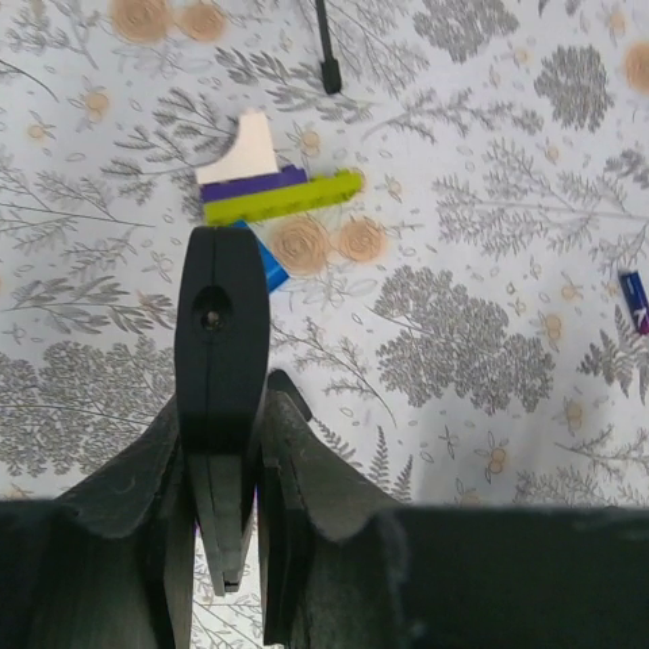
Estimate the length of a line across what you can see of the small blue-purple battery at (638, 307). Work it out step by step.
Real span ≈ 4.7 cm
Endpoints: (625, 270), (648, 335)
Apparent span = √((648 - 625)² + (335 - 270)²) = 69 px
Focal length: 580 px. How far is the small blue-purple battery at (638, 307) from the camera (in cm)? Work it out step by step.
Distance from the camera = focal length · real span / apparent span = 580 · 4.7 / 69 = 39.5 cm
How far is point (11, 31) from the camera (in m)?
0.366
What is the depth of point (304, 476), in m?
0.087
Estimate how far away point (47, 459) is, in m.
0.346
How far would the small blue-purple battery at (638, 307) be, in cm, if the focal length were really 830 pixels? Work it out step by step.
Distance from the camera = focal length · real span / apparent span = 830 · 4.7 / 69 = 56.5 cm
